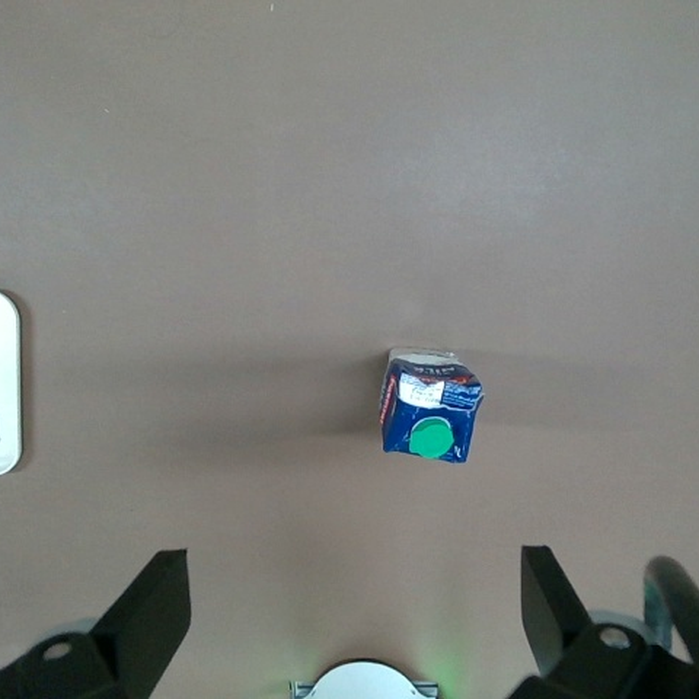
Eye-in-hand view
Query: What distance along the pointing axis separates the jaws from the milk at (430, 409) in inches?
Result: 10.5 inches
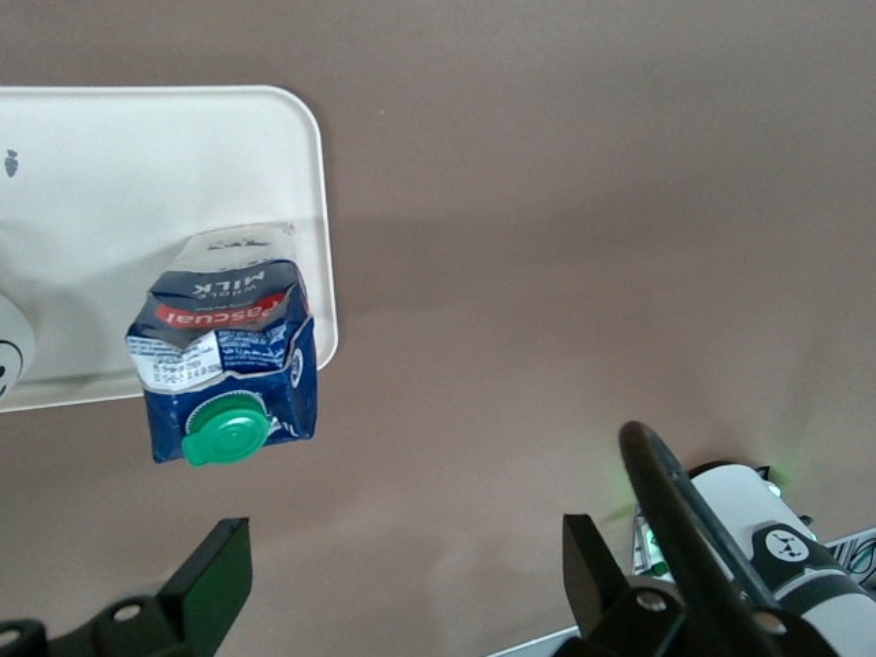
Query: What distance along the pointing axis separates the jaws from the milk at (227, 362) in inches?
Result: 2.2 inches
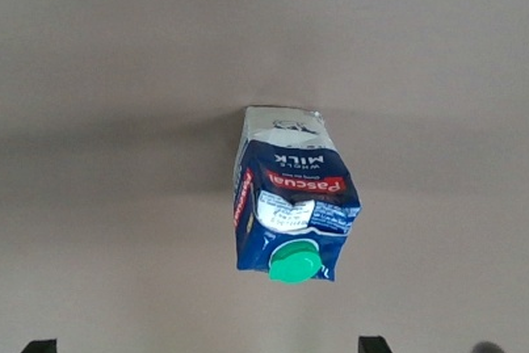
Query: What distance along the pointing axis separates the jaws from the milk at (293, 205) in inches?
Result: 5.9 inches
